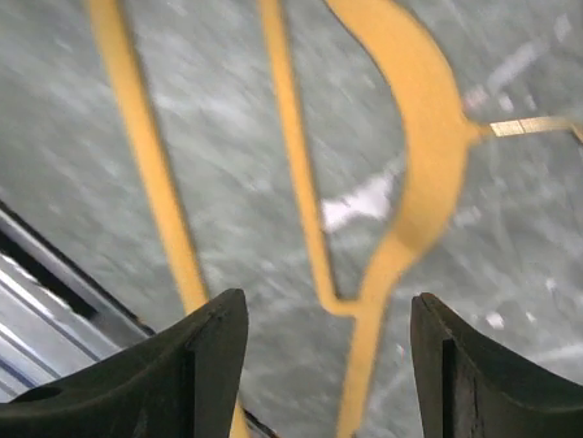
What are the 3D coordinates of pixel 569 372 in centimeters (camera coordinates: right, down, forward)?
(13.0, 7.2, 22.3)

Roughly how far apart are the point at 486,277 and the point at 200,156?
0.436ft

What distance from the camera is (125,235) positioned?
24.5 cm

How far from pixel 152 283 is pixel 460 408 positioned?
0.194 m

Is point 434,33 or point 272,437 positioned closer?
point 434,33

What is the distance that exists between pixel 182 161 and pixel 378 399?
5.87 inches

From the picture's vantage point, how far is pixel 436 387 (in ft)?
0.341

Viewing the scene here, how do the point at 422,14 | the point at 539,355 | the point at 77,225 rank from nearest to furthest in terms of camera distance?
the point at 422,14, the point at 539,355, the point at 77,225

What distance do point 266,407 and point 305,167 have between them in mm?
135

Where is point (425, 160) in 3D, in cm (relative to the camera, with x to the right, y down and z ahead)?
(5.3, -2.3, 20.0)

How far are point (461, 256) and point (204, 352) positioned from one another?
139 mm

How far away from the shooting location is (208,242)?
23.7cm

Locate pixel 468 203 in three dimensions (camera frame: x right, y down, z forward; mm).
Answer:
(72, -6, 203)

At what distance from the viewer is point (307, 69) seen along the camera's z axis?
19.7 cm

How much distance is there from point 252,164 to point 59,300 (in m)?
0.130

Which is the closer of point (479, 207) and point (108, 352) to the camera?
point (479, 207)

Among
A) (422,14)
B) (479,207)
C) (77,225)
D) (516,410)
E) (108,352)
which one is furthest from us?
(108,352)

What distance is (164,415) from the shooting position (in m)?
0.087

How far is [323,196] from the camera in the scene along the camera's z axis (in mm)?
216

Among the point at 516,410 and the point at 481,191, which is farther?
the point at 481,191

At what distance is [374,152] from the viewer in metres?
0.204

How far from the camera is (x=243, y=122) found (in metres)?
0.211

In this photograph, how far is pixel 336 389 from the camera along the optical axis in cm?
25.5
